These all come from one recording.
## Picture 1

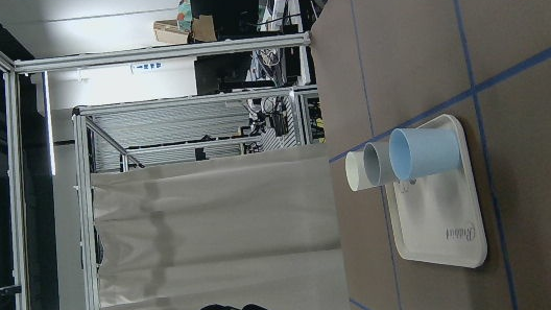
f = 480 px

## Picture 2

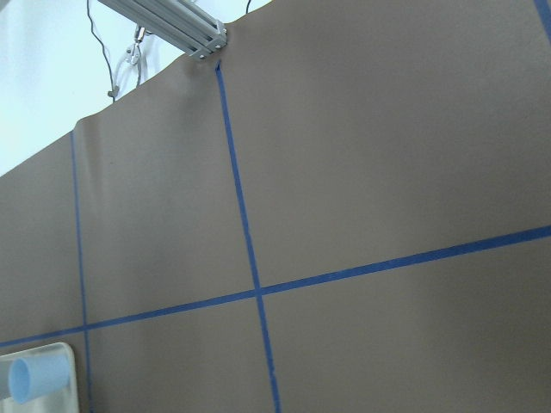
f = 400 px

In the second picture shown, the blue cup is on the left.
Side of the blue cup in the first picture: right.
